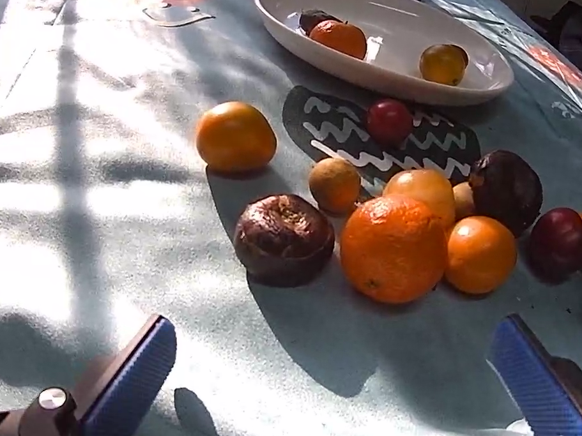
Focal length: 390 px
**Would pulling the white oval dish at pixel (402, 26) to the right bring it closer to the centre of the photo?
a. yes b. no**
b

**Going to the large orange at pixel (395, 239) after the dark wrinkled fruit at pixel (285, 242), would the gripper head left or right?
a. right b. left**
a

**If a curtain were drawn across the photo starting from the left edge, would the white oval dish at pixel (402, 26) be hidden before the centre is?
a. no b. yes**
a

**If a flashlight at the dark wrinkled fruit at pixel (285, 242) were aimed straight at the large orange at pixel (395, 239), which way across the photo would its beam point, left or right?
a. left b. right**
b

